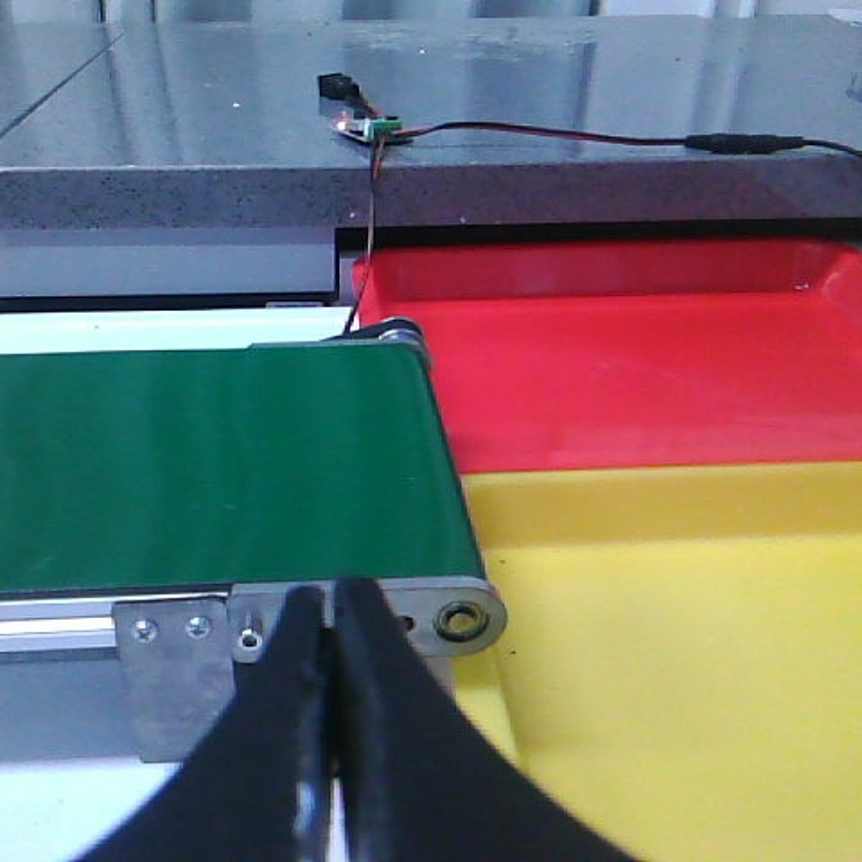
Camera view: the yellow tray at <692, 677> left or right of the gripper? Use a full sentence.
With respect to the fingers, the yellow tray at <692, 677> is located on the right.
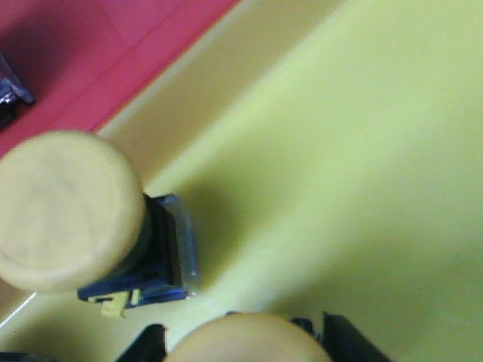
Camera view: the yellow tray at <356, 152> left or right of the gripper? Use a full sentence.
With respect to the fingers, the yellow tray at <356, 152> is located on the right.
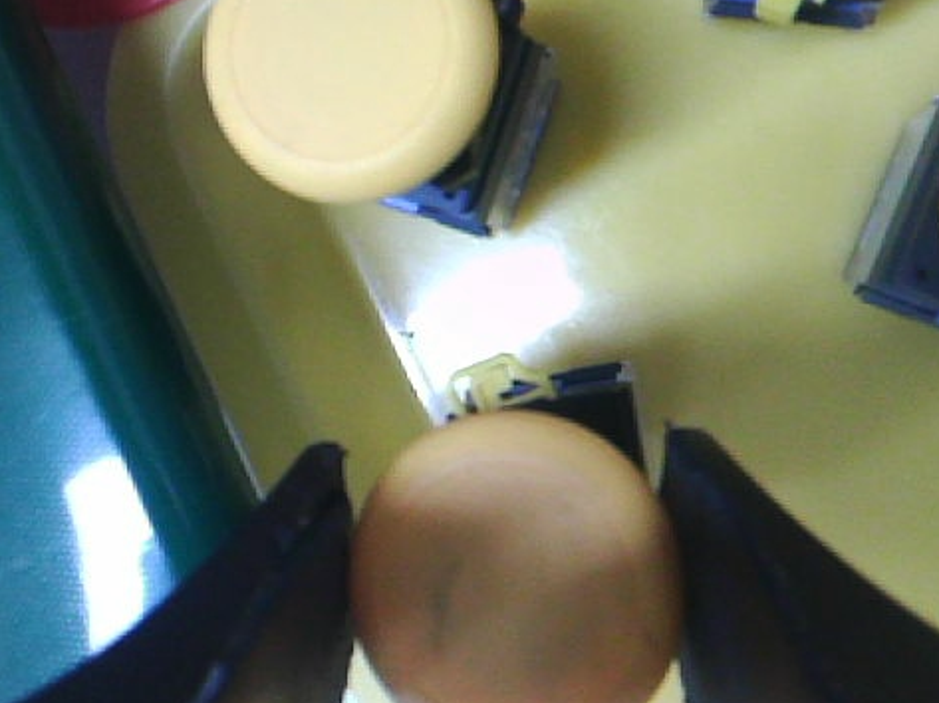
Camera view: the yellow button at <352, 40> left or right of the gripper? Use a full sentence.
With respect to the fingers, the yellow button at <352, 40> is located on the left.
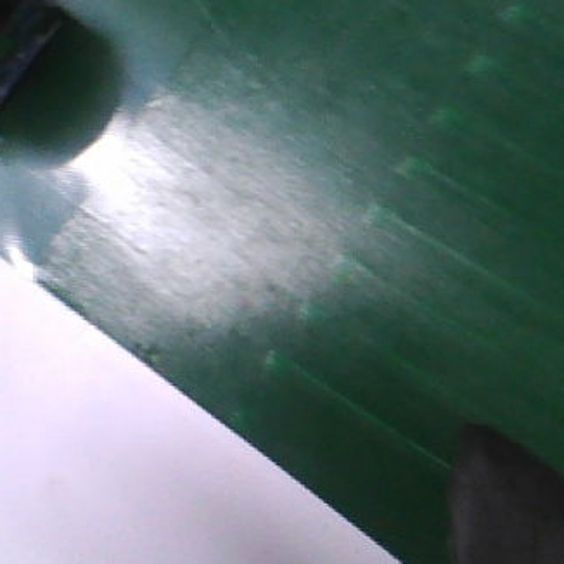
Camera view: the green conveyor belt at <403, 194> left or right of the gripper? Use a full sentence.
With respect to the fingers, the green conveyor belt at <403, 194> is located on the right.
